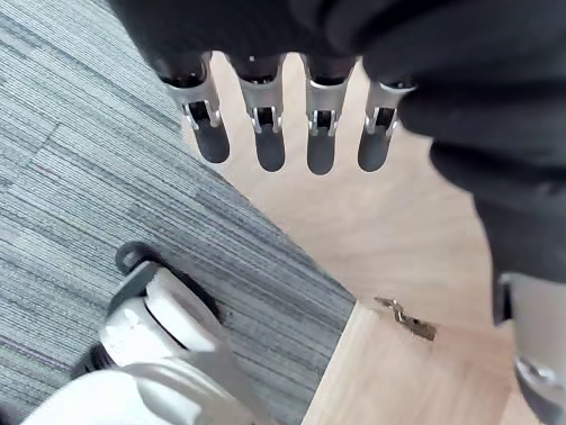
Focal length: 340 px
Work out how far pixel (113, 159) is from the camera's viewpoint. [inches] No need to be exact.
23 in
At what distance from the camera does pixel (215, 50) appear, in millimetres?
76 mm
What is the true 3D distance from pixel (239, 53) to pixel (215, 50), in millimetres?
5 mm
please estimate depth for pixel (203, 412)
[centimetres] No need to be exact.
22 cm
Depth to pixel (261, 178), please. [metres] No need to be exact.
0.44 m
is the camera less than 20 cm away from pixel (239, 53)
Yes
